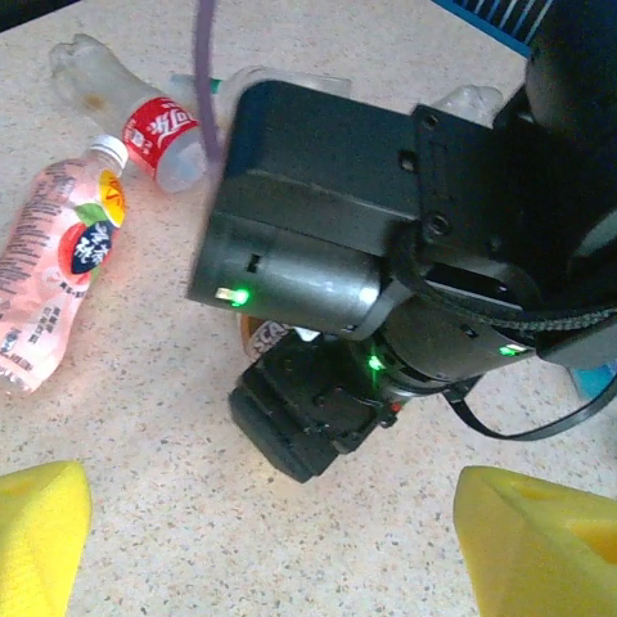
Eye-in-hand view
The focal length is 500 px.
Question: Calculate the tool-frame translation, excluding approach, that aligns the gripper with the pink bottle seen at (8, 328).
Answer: 15.5 cm to the left / 7.1 cm down

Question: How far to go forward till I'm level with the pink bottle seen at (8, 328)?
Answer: 18.5 cm

